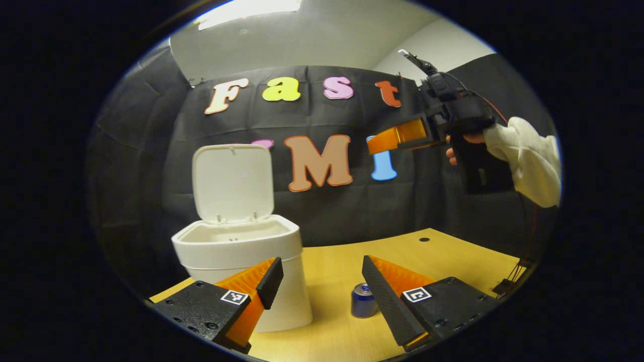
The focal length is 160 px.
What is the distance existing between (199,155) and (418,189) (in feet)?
3.172

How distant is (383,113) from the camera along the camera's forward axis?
83.2 cm

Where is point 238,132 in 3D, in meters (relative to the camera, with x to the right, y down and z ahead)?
(-0.435, -0.295, 0.713)

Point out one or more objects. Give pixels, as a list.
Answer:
- pop can (364, 300)

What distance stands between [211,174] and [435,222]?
105.8 centimetres

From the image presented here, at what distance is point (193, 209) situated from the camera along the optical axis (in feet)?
2.182

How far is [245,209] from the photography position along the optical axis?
0.337 m

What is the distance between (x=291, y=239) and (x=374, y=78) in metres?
1.184

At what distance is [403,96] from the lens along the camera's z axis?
30.67 inches

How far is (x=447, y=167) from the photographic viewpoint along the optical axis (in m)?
0.678

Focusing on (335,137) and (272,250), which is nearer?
(272,250)

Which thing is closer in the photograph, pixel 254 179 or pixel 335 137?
pixel 254 179

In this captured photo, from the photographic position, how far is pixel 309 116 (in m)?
0.776

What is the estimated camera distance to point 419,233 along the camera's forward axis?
0.669 metres

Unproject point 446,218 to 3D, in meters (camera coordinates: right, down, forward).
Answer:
(0.727, 0.241, 0.698)

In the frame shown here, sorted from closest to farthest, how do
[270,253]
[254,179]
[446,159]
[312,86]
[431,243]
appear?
[270,253]
[254,179]
[431,243]
[446,159]
[312,86]

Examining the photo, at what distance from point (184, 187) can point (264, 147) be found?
717 mm

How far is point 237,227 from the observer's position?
0.314 m
